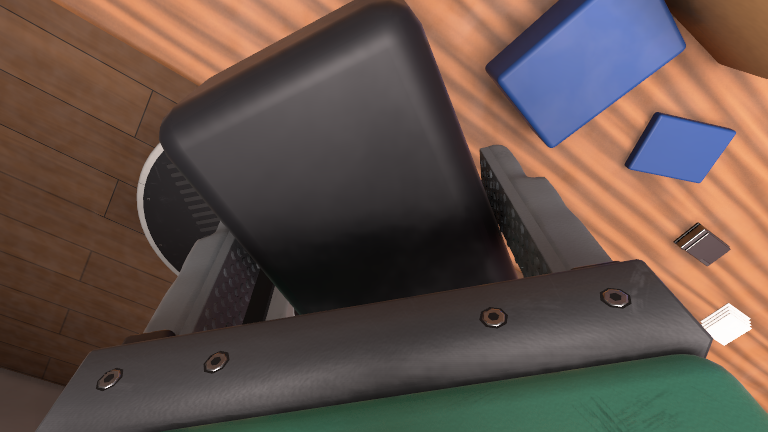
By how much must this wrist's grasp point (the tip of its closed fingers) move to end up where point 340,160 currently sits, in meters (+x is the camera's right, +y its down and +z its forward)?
(-0.007, -0.005, -0.052)

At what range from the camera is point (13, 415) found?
1.58 m

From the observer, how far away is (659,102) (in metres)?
0.41

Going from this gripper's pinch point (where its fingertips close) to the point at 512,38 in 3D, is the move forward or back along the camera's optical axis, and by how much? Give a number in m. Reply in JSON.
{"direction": "forward", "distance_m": 0.206}

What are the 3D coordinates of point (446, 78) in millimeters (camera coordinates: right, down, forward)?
(59, -130, 387)

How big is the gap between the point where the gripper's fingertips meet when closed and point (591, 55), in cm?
27.0

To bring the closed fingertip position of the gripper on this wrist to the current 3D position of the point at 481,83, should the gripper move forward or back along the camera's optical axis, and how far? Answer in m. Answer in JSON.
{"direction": "forward", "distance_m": 0.227}

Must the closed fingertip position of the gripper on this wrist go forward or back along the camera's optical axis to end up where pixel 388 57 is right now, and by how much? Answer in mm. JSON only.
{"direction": "back", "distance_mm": 66}

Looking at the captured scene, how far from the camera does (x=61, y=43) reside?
1016 mm

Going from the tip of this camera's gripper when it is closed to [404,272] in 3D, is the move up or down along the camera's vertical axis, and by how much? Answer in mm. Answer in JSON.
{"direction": "down", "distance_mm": 29}

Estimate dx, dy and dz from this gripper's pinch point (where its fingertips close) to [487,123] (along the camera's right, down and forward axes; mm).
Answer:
(110, -83, 249)

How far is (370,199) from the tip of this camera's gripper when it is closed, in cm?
4.5

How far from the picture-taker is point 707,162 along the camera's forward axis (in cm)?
43.3

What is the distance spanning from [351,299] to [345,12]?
0.09 m

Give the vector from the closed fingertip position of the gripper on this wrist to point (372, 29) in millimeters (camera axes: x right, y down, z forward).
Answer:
(3, -34, -68)

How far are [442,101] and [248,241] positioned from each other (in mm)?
72

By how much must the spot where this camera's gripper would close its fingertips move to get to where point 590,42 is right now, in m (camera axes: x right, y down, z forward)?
(0.170, -0.129, 0.162)

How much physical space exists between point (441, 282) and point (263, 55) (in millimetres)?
89

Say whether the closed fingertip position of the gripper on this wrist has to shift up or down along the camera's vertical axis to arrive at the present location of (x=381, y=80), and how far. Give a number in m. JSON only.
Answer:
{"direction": "up", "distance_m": 0.023}

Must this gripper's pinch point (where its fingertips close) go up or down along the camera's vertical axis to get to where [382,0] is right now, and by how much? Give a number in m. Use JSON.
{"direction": "up", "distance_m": 0.043}
